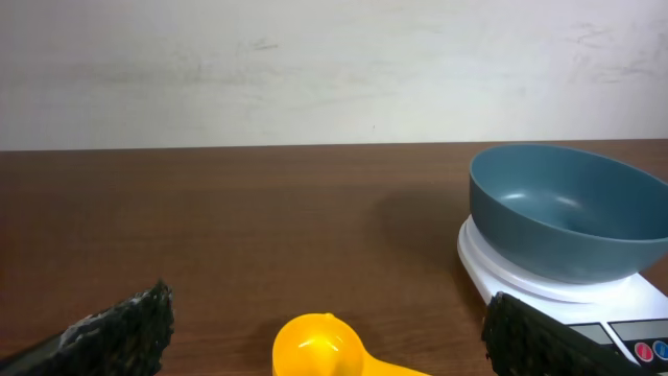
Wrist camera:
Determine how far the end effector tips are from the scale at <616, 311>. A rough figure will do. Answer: About 0.31 m.
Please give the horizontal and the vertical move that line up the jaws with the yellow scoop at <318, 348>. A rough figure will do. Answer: Roughly 0.01 m to the left and 0.14 m down.
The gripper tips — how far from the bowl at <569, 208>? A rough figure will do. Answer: Approximately 0.37 m.
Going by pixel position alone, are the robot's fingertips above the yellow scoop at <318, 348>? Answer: Yes.
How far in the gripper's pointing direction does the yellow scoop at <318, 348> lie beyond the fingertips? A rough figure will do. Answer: 0.10 m along the approach axis.
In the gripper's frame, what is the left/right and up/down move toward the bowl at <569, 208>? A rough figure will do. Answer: In the tool frame, pointing the fingers straight at the bowl at <569, 208> calls for a shift of 0.25 m to the right and 0.11 m down.
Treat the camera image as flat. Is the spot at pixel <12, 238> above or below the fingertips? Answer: In the camera image, the spot at pixel <12, 238> is above the fingertips.
